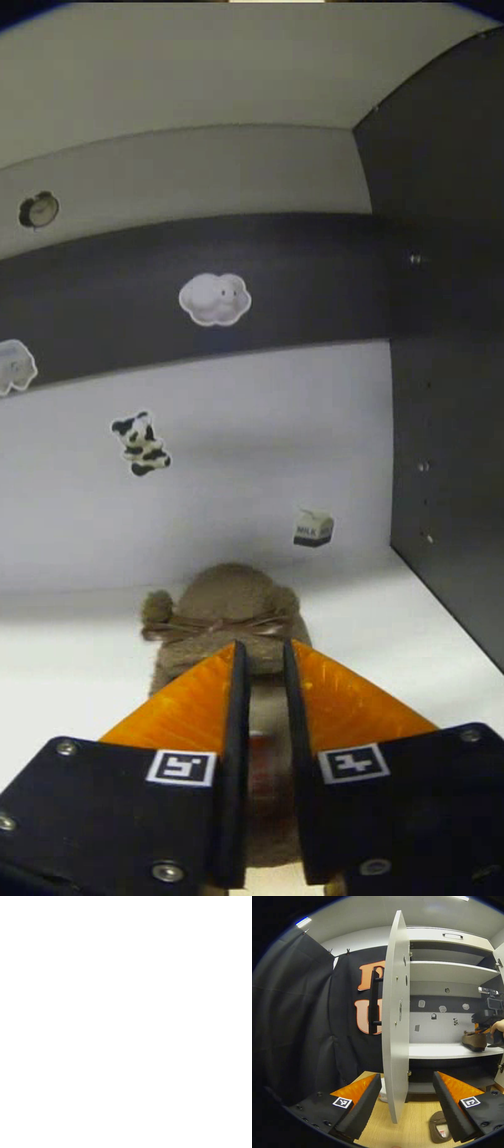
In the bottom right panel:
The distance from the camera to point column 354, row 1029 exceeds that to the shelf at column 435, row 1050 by 59.6 cm.
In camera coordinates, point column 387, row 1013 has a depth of 17.3 cm.
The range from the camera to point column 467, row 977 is 44.6 cm.
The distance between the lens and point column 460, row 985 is 56.3 cm.
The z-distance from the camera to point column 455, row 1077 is 42.0 cm.
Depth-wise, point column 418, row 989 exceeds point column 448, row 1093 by 60.5 cm.
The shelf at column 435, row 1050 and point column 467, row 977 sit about 51.9 cm from each other.
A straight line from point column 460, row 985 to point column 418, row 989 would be 30.4 cm long.
